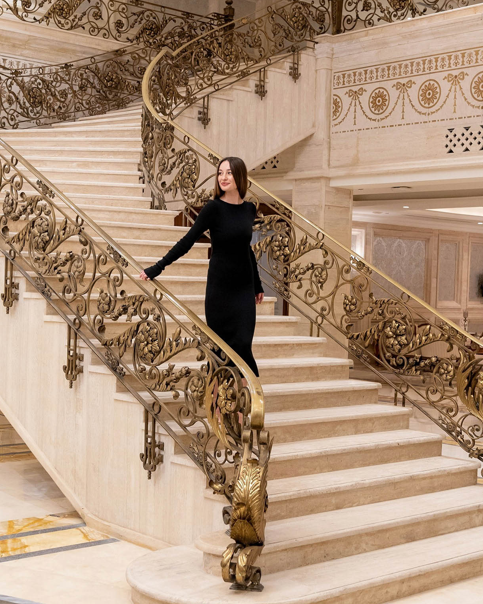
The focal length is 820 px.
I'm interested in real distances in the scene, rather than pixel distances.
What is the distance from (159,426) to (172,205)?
586cm

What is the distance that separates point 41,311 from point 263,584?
2.35 m

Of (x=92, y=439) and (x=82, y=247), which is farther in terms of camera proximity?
(x=82, y=247)

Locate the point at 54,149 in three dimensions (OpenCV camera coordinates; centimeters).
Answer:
(-189, -154, 823)

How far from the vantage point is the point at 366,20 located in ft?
32.5

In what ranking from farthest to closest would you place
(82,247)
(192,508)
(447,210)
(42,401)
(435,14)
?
1. (447,210)
2. (435,14)
3. (82,247)
4. (42,401)
5. (192,508)

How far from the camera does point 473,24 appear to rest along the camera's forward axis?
8.80 metres

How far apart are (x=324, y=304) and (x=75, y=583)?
589cm

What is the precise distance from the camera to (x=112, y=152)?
27.6 feet

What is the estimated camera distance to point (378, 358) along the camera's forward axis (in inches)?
219

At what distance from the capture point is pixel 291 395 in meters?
5.08

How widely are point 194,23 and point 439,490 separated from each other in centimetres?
1121

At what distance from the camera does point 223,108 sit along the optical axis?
9624 mm

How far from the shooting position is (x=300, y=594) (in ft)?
11.5

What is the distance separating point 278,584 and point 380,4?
8.16m

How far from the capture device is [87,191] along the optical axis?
23.7ft

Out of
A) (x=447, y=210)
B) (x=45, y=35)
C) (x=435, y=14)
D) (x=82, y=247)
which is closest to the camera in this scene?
(x=82, y=247)

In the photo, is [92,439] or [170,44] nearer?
[92,439]

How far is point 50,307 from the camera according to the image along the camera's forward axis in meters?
5.03

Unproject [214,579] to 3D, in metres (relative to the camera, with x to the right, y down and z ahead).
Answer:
(-0.12, 1.23, 3.63)

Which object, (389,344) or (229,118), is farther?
(229,118)

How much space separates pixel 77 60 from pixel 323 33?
322 cm

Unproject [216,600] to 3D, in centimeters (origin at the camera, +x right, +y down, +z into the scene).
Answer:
(-10, 124, 340)
